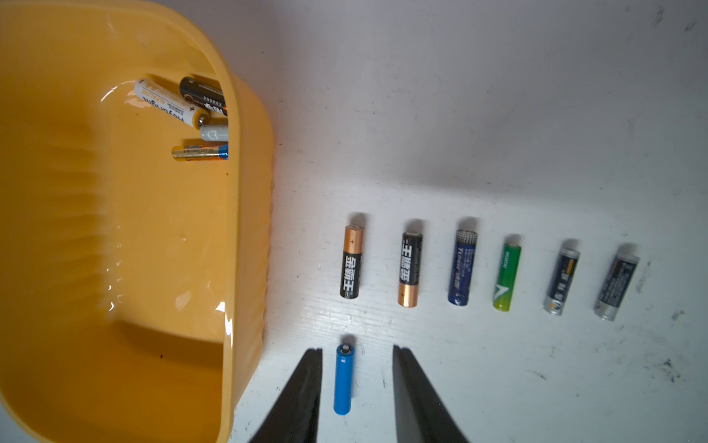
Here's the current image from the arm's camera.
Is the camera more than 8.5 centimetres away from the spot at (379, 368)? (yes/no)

yes

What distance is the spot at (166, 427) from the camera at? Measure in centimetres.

Somewhere near 16.9 centimetres.

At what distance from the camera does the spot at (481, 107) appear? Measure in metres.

I'd say 0.159 metres.

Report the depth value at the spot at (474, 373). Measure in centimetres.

18.7 centimetres, roughly.

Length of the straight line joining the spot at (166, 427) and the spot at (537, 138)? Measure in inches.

~12.0 inches

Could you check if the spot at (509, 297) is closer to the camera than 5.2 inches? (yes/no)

no

